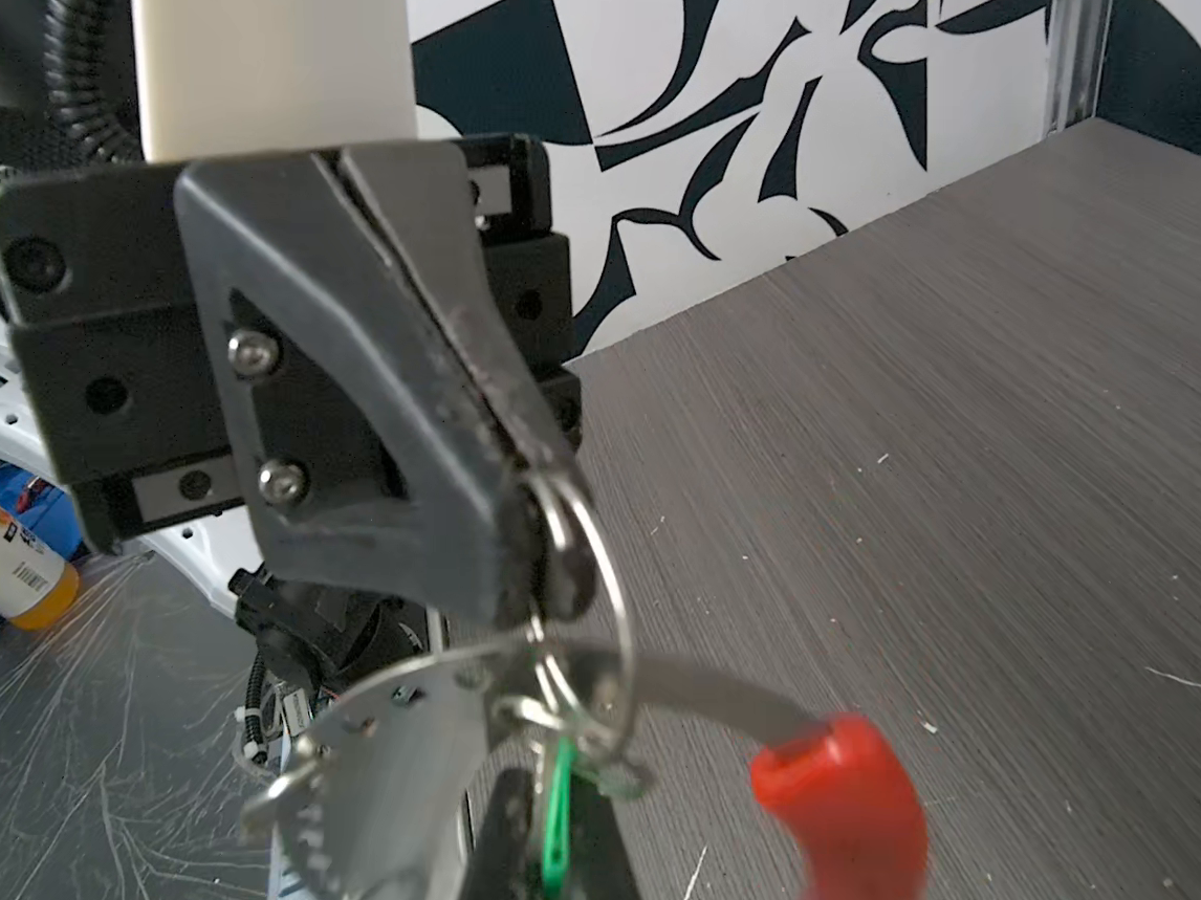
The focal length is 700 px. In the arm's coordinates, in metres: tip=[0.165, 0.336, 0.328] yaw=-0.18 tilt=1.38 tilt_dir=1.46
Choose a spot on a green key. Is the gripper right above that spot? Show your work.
Green key: pixel (559, 836)
Where the gripper would land: below the picture
Error right in the picture ~ 0.007 m
Error up in the picture ~ -0.009 m (as if seen from straight overhead; perspective puts the point's pixel above the landing spot)
Picture right, in the arm's axes = (cos(yaw), sin(yaw)) = (cos(-0.18), sin(-0.18)) = (0.984, -0.179)
Picture up, in the arm's axes = (-sin(yaw), cos(yaw)) = (0.179, 0.984)
Move = error right * picture right + error up * picture up = 0.007 * (0.984, -0.179) + (-0.009) * (0.179, 0.984) = (0.005, -0.010) m
Goal = tip + move = (0.165, 0.336) + (0.005, -0.010) = (0.170, 0.326) m
Length of the move = sqrt(0.005**2 + (-0.010)**2) = 0.011 m
Lined up (within 0.02 m)? 0.011 < 0.02, so yes
